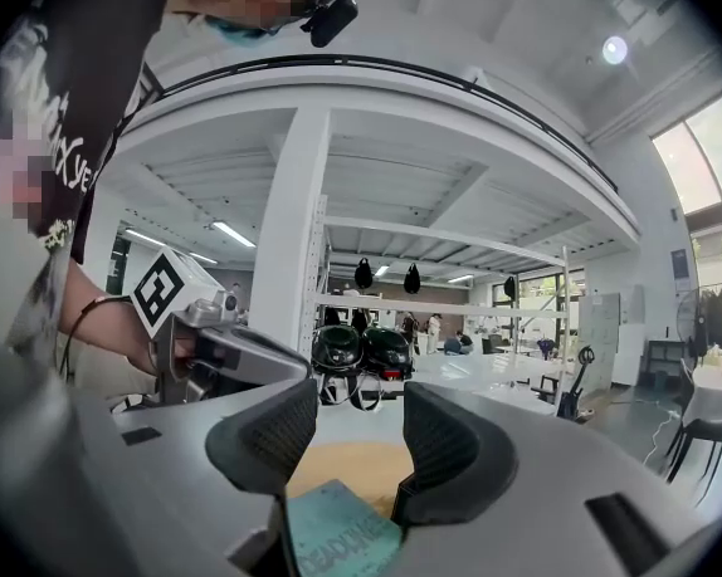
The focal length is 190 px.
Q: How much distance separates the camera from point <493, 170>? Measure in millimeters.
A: Its depth is about 1345 mm.
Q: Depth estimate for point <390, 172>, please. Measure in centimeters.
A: Roughly 196.3 cm from the viewpoint.
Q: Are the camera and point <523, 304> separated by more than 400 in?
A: No.
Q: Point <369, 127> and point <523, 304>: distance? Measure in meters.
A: Estimated: 6.075 m.
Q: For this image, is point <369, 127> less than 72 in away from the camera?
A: Yes.
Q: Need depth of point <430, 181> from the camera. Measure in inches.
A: I'd estimate 79.8 in.
